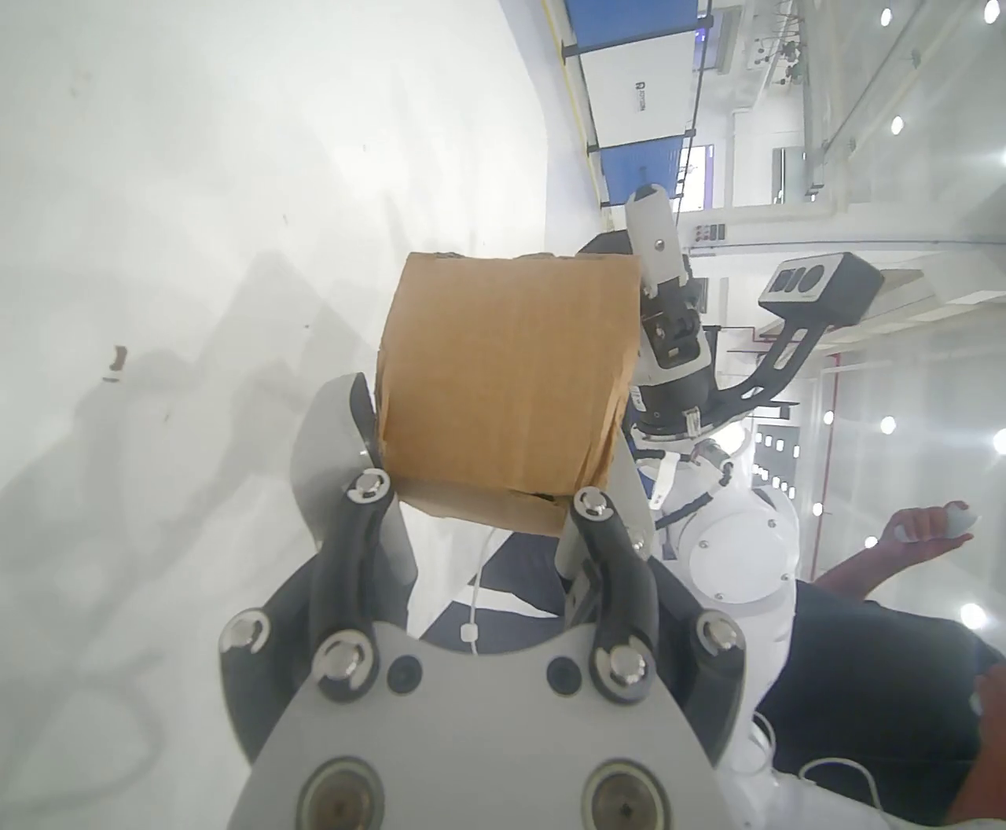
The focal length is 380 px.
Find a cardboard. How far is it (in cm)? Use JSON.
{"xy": [504, 364], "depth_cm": 11.3}
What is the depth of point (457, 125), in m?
0.306
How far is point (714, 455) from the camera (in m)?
0.234
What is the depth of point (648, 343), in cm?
23.3
